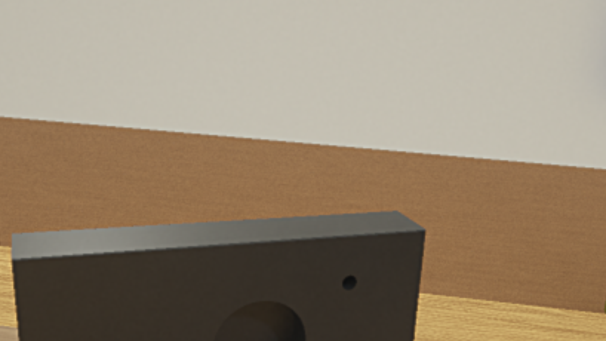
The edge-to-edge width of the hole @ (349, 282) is 0.6 centimeters.
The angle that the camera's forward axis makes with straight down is 76°.
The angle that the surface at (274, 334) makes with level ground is 90°.
